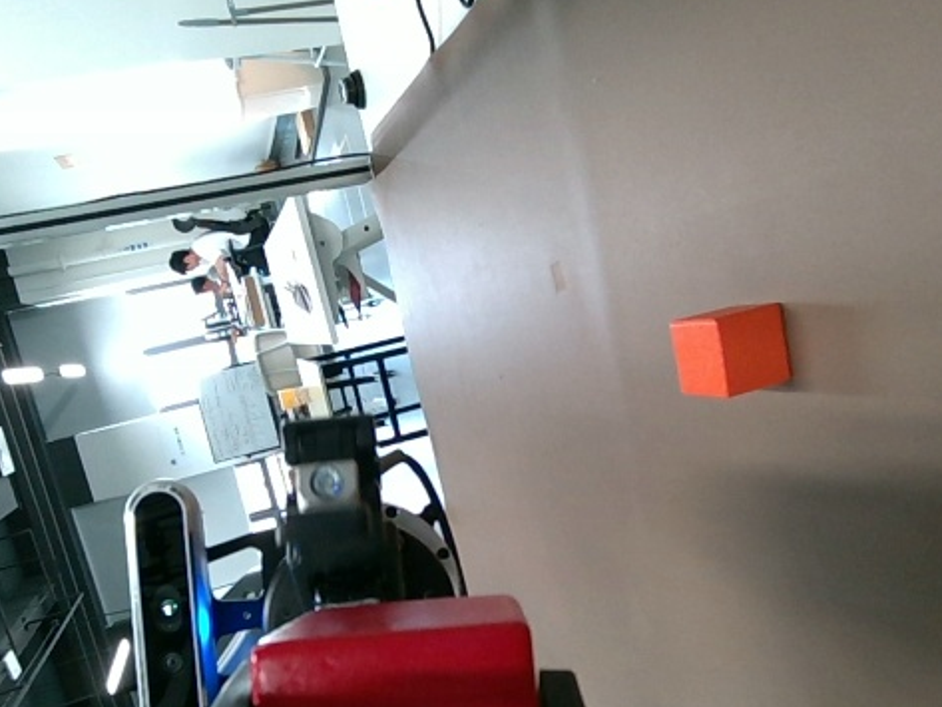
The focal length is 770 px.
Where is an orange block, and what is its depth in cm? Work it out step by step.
Position in the image: (731, 349)
Edges: (678, 362), (785, 341)
Apparent size = √((785 - 678)² + (362 - 341)²) = 109 px
Real size ≈ 6.5 cm
Distance from the camera = focal length × real size / apparent size = 770 × 6.5 / 109 = 45.9 cm
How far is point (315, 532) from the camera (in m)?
0.250
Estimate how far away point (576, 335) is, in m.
0.751
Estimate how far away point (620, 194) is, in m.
0.612
